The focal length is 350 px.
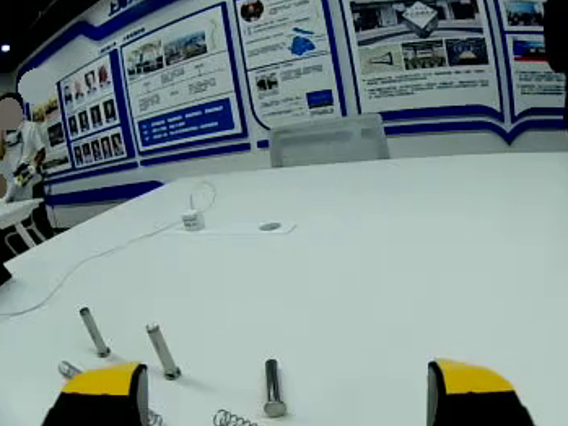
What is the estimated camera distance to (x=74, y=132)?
10.628 ft

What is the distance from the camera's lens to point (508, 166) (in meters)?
0.771

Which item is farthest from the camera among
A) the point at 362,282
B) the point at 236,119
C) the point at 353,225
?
the point at 236,119

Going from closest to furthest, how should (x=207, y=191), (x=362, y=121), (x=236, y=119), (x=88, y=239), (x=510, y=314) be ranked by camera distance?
1. (x=510, y=314)
2. (x=88, y=239)
3. (x=207, y=191)
4. (x=362, y=121)
5. (x=236, y=119)

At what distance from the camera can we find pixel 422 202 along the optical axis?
62.2 centimetres

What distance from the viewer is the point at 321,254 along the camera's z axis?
0.487m

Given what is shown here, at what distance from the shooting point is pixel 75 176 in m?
3.479

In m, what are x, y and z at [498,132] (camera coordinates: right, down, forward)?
(1.354, -0.504, 1.822)

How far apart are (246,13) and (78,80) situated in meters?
2.063

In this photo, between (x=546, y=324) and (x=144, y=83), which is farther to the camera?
(x=144, y=83)

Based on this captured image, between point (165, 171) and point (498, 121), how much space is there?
266.3 cm

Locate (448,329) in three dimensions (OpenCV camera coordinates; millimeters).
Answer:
(151, 108, 279)

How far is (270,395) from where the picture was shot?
23.0cm

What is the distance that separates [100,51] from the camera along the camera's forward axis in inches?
107.67

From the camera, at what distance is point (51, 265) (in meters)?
0.623

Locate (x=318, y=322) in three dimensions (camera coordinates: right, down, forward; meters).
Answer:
(0.034, 0.112, 0.336)

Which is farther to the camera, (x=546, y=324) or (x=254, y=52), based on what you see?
(x=254, y=52)

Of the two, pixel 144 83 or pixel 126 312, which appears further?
pixel 144 83

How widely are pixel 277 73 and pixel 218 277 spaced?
2.058 metres

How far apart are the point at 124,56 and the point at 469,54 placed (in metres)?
2.789

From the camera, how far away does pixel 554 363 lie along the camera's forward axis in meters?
0.193

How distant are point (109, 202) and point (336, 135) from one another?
3009mm

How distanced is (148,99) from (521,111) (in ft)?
9.405
